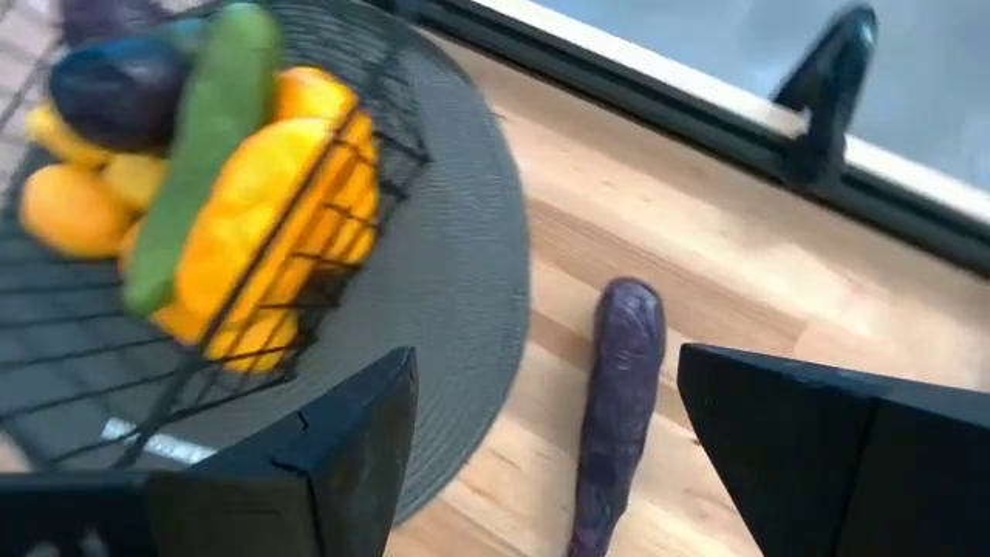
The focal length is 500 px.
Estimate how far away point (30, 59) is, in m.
0.367
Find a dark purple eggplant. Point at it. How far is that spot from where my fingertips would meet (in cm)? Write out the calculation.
Where the fingertips would meet: pixel (555, 365), depth ≈ 10.9 cm
Dark purple eggplant: pixel (616, 404), depth ≈ 24.2 cm
Ahead = object depth - fingertip depth = 24.2 - 10.9 = 13.3 cm
Right of the fingertips ≈ 4.3 cm
Down from the fingertips ≈ 4.2 cm
Straight-line distance = √(ahead² + right² + down²) = √(13.3² + 4.3² + 4.2²) = 14.6 cm
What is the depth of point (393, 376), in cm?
9.0
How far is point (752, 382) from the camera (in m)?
0.079
